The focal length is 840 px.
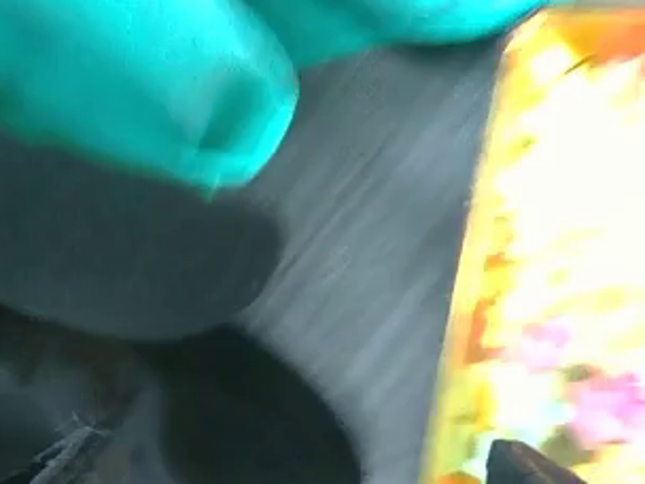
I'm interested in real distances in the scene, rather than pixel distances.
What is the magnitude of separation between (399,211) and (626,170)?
0.080 m

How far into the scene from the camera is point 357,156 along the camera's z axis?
1.029 feet

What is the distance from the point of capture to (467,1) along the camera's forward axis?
233 mm

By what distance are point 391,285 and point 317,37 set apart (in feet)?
0.307

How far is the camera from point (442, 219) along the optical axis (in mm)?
294

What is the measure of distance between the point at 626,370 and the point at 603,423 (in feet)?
0.057

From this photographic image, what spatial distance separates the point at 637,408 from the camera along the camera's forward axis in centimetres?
24.2

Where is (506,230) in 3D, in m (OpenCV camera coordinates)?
(0.059, -0.003, 0.271)

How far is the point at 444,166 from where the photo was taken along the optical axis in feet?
0.975

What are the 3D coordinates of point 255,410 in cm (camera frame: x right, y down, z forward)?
(-2.1, 5.3, 25.8)

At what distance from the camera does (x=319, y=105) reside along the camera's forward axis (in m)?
0.325

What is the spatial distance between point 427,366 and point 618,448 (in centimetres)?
7.1

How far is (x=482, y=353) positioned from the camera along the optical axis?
0.878 ft

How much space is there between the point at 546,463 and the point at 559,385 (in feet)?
0.459

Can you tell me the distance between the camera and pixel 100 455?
13.4 centimetres

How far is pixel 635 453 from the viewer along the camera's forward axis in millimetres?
240

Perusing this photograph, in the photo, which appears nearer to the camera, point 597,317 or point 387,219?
point 597,317

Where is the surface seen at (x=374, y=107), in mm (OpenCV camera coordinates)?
(19, -48, 314)

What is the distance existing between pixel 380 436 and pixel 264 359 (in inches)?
2.01
